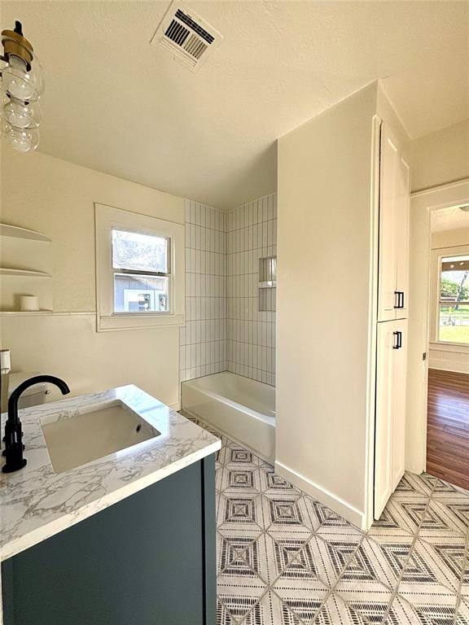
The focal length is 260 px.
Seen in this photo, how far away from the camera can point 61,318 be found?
2.22 metres

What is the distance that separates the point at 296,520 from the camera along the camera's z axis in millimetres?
1558

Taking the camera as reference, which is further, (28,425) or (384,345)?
(384,345)

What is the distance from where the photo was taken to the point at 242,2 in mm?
1012

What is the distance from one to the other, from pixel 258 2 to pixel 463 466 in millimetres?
3153

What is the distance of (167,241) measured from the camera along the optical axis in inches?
115

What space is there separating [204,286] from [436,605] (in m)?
2.99

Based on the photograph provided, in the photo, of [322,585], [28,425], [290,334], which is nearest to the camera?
[28,425]

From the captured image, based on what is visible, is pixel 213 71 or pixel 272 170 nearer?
pixel 213 71

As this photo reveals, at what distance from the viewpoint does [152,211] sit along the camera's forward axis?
277 cm

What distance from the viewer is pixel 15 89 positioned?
78 cm

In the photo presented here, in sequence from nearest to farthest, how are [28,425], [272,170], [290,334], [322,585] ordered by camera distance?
[28,425] < [322,585] < [290,334] < [272,170]

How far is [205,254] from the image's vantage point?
10.7 ft

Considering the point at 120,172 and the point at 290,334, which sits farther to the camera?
the point at 120,172

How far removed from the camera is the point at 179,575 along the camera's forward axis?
0.81 m

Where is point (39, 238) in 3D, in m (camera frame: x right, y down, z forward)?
(-1.54, -0.58, 2.03)

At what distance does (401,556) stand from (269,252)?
2585mm

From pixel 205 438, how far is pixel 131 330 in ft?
6.67

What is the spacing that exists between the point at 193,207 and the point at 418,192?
7.44 feet

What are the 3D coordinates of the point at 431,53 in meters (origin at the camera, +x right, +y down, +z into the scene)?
(0.93, -1.22, 1.21)

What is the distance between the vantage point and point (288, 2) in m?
1.00

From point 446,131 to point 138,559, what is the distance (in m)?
2.76

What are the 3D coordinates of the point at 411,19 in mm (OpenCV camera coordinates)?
(734, -1216, 1062)
